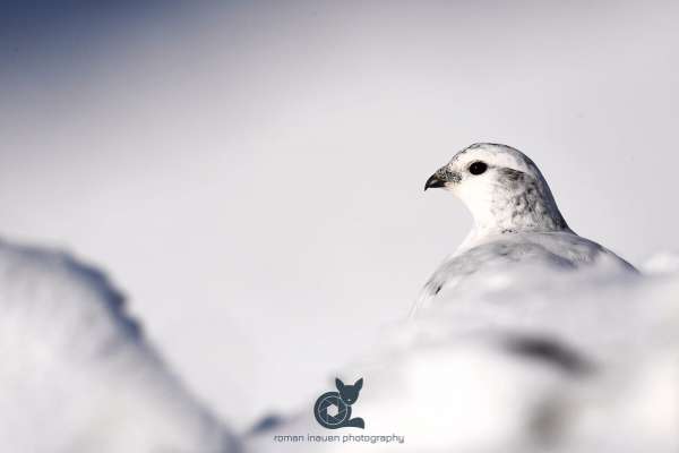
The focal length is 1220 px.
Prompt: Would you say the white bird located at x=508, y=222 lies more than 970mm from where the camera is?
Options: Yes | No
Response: No

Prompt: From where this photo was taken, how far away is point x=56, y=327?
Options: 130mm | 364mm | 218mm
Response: 364mm

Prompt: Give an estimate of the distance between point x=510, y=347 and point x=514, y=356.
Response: 3mm

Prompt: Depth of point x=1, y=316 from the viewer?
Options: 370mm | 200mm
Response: 370mm

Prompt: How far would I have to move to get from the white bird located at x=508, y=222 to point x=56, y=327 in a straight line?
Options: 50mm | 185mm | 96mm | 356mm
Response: 356mm

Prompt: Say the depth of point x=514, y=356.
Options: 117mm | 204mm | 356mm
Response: 356mm

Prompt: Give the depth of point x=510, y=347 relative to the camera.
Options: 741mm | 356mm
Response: 356mm

